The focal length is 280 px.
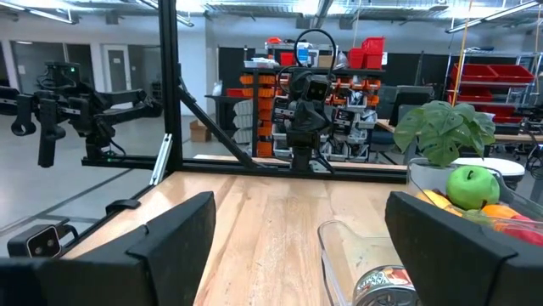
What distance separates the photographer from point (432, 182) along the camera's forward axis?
605mm

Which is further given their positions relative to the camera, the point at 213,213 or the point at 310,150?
the point at 310,150

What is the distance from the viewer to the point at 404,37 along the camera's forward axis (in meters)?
4.552

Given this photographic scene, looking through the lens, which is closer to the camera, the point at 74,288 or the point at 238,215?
the point at 74,288

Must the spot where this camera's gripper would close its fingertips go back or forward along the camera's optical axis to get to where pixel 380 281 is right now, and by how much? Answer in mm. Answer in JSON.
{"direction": "forward", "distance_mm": 175}

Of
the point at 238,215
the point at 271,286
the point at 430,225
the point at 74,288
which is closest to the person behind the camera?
the point at 74,288

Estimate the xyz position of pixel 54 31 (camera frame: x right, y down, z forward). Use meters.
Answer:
(-3.842, -2.137, 4.785)

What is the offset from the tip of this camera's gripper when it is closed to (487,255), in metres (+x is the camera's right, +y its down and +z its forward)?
(0.037, 0.004, -0.049)

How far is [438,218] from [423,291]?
2.4 centimetres

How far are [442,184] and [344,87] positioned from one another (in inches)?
79.77

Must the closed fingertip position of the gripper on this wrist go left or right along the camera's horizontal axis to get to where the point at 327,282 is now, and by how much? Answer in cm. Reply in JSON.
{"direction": "right", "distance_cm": 6.1}

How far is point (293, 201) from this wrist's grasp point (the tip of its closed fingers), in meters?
0.496

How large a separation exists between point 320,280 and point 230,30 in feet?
16.915

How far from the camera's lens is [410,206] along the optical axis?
0.088 meters

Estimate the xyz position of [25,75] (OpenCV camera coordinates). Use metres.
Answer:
(-4.352, -1.369, 4.774)

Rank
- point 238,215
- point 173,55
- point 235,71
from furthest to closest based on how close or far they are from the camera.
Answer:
point 235,71, point 173,55, point 238,215

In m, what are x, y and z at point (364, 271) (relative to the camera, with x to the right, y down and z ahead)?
(0.129, 0.165, 0.382)

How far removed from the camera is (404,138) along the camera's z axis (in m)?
0.600

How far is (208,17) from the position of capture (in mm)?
4854

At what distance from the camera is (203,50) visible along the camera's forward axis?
194.06 inches

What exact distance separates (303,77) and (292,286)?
0.432 metres

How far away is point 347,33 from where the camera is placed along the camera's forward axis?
15.276 ft

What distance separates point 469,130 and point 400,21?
4822mm

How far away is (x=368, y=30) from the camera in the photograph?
4.599 metres

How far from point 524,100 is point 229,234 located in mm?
4457

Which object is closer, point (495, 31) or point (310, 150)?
point (310, 150)

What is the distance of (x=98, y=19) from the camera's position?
15.857 feet
